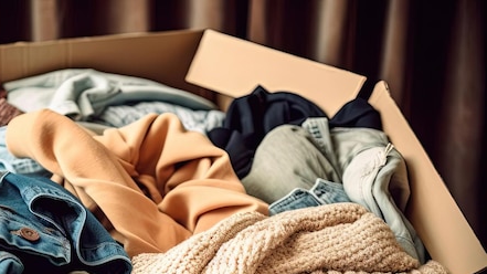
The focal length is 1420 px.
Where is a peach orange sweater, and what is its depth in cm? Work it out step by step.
Position in the image: (136, 176)
Edges: (6, 134), (266, 213)
Size in the image = sqrt((266 - 6)^2 + (213 - 134)^2) = 272 px
Real size ≈ 31.2 cm
Depth = focal length * real size / size in the image = 1420 * 31.2 / 272 = 162.9 cm
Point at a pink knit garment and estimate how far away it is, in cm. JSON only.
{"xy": [279, 261], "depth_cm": 141.2}
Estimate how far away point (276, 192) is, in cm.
167.5
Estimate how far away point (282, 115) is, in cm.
182.0
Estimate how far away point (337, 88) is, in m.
1.847
